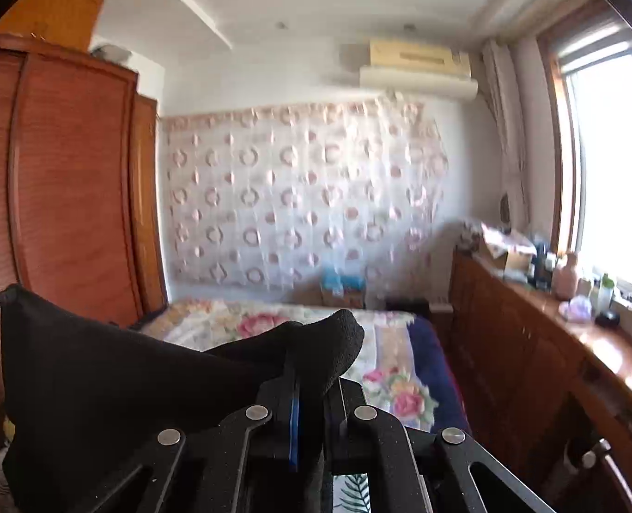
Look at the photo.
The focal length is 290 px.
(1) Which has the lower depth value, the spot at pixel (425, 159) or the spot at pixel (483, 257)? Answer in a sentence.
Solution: Looking at the spot at pixel (425, 159) and the spot at pixel (483, 257), what sits nearer the lens is the spot at pixel (483, 257).
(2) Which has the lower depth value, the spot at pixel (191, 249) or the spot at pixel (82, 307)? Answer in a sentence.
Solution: Looking at the spot at pixel (191, 249) and the spot at pixel (82, 307), what sits nearer the lens is the spot at pixel (82, 307).
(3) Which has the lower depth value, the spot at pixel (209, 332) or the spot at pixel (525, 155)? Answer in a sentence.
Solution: Looking at the spot at pixel (209, 332) and the spot at pixel (525, 155), what sits nearer the lens is the spot at pixel (209, 332).
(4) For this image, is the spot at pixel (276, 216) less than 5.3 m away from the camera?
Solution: Yes.
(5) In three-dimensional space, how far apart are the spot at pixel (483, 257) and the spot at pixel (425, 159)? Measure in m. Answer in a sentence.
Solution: A straight line from the spot at pixel (483, 257) to the spot at pixel (425, 159) would be 0.84 m long.
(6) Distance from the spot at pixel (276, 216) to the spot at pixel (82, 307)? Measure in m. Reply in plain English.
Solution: Straight-line distance, the spot at pixel (82, 307) to the spot at pixel (276, 216): 1.48 m.
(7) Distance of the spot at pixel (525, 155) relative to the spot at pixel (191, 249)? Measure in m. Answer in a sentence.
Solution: The segment joining the spot at pixel (191, 249) and the spot at pixel (525, 155) has a length of 2.64 m.
